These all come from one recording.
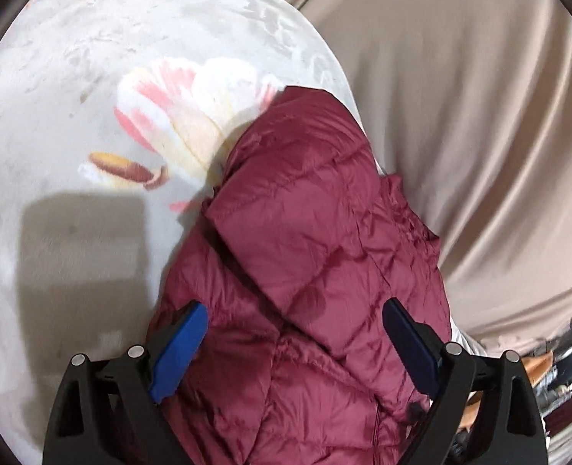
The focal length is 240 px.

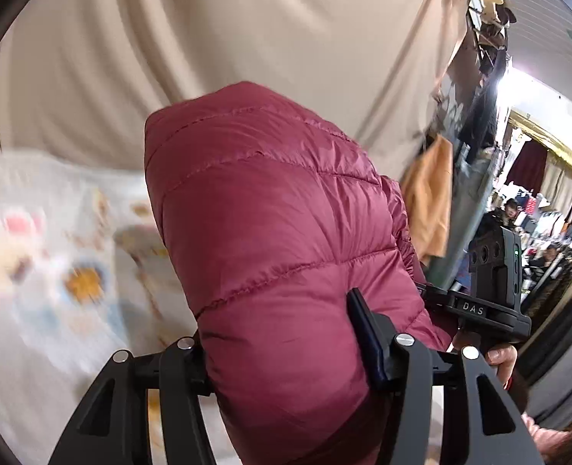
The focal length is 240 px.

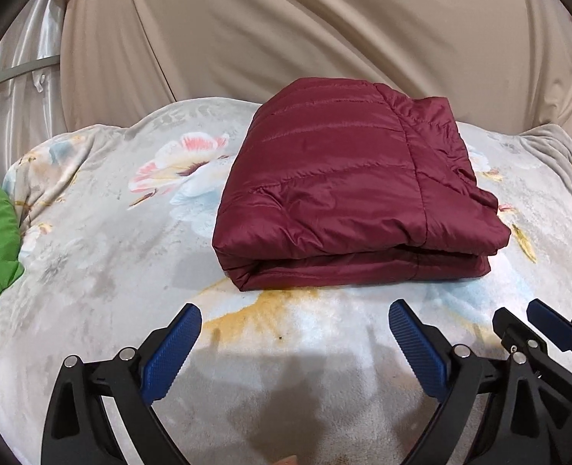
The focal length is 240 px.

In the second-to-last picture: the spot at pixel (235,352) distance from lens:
7.5 centimetres.
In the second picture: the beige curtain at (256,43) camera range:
33.4 centimetres.
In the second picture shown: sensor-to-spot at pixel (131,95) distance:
29.6 centimetres.
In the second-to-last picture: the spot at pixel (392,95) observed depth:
60.3 centimetres.
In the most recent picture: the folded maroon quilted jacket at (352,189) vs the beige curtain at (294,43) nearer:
The folded maroon quilted jacket.
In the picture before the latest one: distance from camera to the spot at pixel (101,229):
32.3 centimetres.
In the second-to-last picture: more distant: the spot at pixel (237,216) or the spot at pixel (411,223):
The spot at pixel (411,223).
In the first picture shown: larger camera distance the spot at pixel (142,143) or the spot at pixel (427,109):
The spot at pixel (427,109).
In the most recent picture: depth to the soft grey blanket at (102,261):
21.7 centimetres.
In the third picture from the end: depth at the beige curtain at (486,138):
25.2 centimetres.
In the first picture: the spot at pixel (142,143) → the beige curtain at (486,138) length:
44.1 centimetres.
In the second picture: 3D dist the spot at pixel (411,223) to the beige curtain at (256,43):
76.5 centimetres.
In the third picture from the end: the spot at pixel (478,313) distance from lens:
54.3 centimetres.
